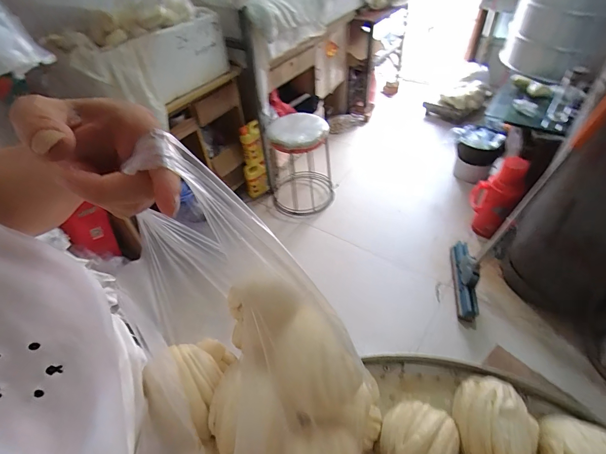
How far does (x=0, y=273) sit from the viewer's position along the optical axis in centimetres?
21.1

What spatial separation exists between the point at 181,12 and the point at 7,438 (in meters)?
1.367

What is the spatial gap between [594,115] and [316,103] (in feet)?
4.631

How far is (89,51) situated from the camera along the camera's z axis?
1.066 metres

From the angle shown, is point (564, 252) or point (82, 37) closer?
point (82, 37)

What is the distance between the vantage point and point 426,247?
1.843m

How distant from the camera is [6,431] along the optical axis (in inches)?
7.45

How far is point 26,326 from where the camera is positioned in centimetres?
21.2

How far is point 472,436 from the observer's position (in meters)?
0.398

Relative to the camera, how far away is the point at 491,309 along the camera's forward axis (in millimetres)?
1361

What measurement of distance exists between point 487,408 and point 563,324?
1.250m

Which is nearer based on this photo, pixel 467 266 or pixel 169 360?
pixel 169 360

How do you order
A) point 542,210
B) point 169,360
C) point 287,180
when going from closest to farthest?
point 169,360
point 542,210
point 287,180

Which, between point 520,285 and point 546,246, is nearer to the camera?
point 546,246

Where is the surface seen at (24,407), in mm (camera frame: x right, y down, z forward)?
(-166, 107, 201)

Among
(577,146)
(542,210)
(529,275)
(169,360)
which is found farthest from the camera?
(529,275)

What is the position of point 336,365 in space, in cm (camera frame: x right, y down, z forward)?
(3.2, 13.3, 32.4)

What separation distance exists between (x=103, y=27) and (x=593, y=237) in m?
1.840

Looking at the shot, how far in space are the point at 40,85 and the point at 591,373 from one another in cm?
211.0

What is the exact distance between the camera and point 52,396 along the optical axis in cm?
21.4

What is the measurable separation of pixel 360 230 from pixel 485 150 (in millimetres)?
784

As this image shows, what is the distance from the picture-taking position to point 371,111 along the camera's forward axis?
2.312 m

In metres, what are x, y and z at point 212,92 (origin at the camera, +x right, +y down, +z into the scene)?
(-0.429, -0.632, 1.592)
